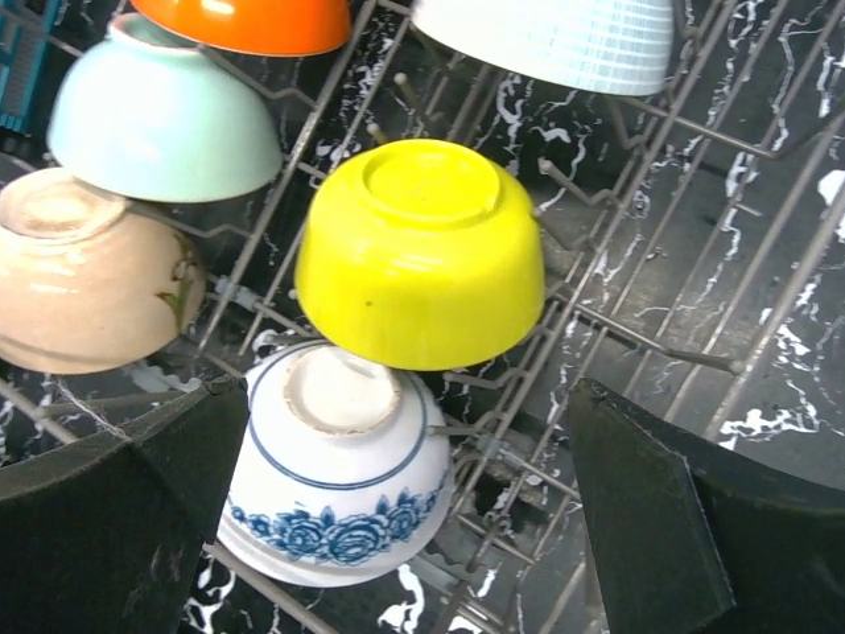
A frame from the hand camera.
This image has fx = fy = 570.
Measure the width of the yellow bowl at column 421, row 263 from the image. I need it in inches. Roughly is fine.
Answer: 4in
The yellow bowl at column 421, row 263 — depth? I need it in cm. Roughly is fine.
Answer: 21cm
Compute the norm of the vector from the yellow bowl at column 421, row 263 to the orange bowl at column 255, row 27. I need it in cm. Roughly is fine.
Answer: 16cm
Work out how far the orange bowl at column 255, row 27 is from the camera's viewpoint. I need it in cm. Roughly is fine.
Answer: 28cm
